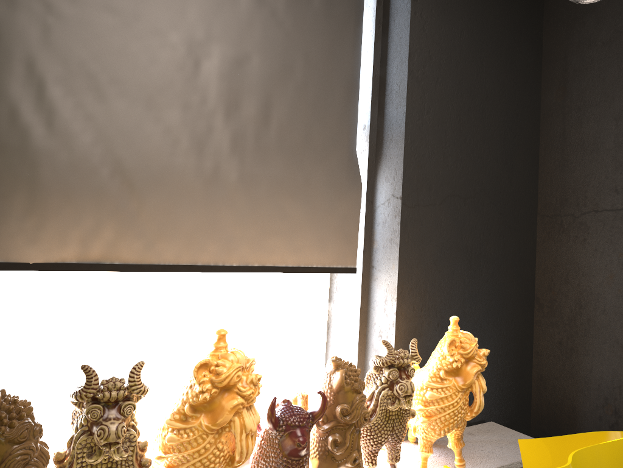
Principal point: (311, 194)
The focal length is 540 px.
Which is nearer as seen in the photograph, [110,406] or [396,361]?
[110,406]

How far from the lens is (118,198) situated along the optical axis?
2101mm

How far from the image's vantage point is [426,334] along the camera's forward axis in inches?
107

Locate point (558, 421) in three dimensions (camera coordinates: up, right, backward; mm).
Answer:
(-1272, 1392, -3029)

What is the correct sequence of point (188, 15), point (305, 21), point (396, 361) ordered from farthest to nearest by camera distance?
point (305, 21)
point (188, 15)
point (396, 361)

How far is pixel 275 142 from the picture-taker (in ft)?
8.24

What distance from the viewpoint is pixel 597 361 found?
2.88 metres

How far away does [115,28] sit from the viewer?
2.12 m

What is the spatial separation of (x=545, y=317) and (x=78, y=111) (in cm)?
271

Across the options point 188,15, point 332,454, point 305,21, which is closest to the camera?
point 332,454

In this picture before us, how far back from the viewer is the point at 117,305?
7.81ft

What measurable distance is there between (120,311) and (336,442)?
1113 millimetres

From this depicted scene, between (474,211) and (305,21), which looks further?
(474,211)

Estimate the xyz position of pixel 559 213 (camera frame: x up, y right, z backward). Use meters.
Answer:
(-0.11, 1.44, -3.13)

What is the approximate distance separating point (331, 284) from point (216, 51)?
139cm

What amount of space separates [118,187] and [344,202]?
1.10 metres

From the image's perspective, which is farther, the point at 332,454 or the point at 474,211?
the point at 474,211

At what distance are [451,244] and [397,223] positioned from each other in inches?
15.1

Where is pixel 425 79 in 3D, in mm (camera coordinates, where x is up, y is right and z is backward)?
(589, 584, -2753)

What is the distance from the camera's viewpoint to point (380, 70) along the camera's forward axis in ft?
9.39

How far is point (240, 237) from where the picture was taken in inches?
94.4

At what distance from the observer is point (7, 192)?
1.88m

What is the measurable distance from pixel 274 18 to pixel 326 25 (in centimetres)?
30
